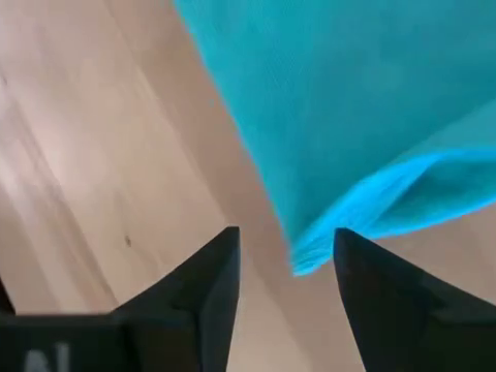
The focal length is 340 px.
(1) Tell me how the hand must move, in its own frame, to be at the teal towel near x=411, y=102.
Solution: 4.9 cm to the right / 4.0 cm up / 4.0 cm forward
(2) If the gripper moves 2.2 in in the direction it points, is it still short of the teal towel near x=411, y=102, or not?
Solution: No
